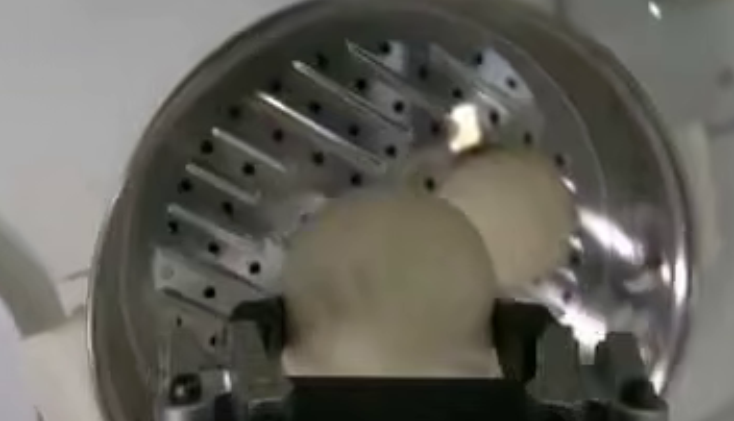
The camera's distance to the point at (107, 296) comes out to 31cm.
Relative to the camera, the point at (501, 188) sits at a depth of 37cm.
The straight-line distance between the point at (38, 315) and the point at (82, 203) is 9cm.
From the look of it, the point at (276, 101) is 35cm from the camera.
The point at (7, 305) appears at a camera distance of 48cm.
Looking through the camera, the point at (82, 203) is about 48cm away.
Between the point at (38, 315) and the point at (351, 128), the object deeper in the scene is the point at (38, 315).
